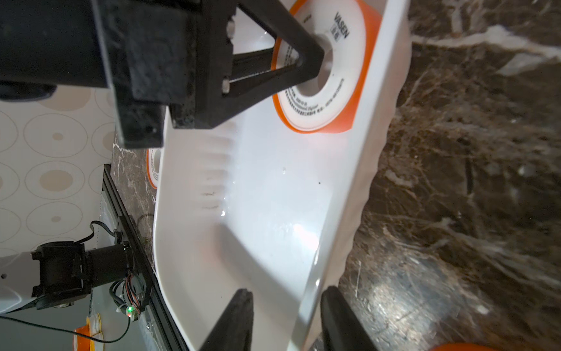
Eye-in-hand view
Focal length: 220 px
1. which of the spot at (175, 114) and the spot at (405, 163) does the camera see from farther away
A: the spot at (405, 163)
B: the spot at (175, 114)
A
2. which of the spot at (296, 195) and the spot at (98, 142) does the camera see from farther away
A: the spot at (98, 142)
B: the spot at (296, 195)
A
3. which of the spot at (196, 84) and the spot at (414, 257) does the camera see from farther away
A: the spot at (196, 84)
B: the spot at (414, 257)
B
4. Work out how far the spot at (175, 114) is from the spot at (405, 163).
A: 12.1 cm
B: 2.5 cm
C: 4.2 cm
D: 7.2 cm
A
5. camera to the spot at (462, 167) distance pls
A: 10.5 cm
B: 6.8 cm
A
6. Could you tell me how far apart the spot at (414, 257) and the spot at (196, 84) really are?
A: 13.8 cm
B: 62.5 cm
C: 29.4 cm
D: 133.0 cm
A
